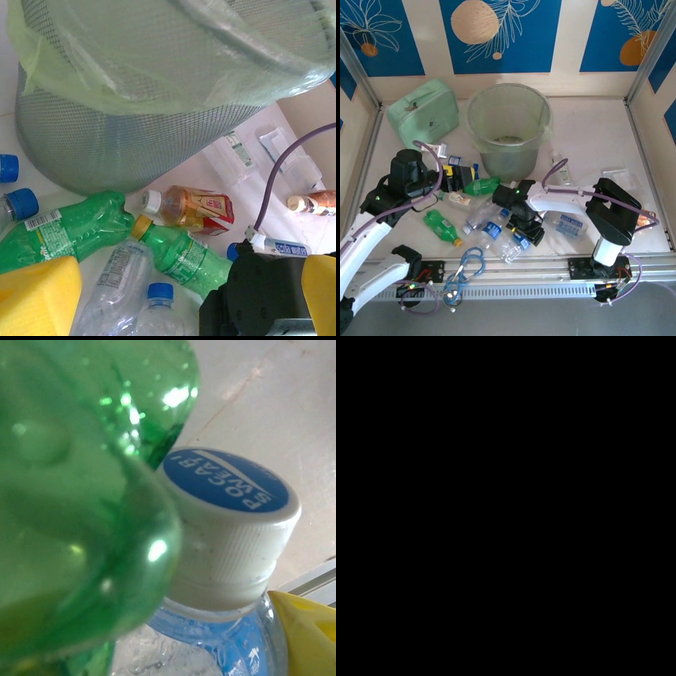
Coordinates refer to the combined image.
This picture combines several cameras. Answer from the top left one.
The yellow cap seen at 141,227 is at a depth of 333 mm.
The camera depth at point 117,97 is 171 mm.
For the large green bottle seen at 66,234 versus the white cap seen at 151,202, closer to the camera is the large green bottle.
Measured from the camera, point 275,223 is 521 mm away.
Point 159,228 lies at roughly 335 mm from the camera.
The distance between the camera and point 1,213 comes out to 269 mm.
